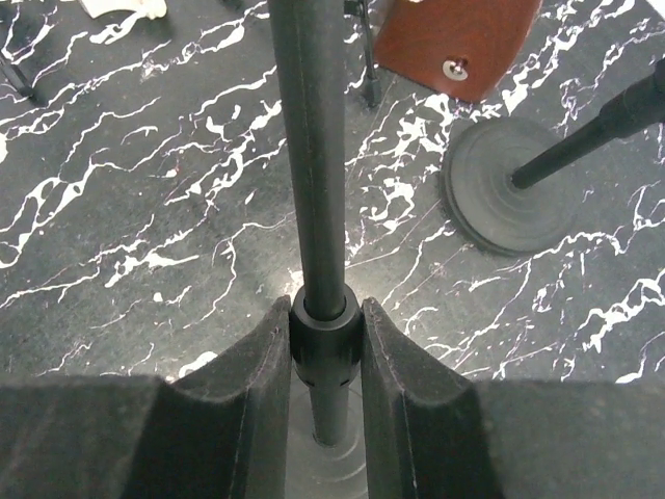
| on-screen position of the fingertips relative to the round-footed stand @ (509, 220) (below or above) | below |
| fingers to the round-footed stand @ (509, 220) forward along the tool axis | 13.7cm |
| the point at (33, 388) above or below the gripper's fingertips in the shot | below |
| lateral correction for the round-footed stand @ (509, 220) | right |
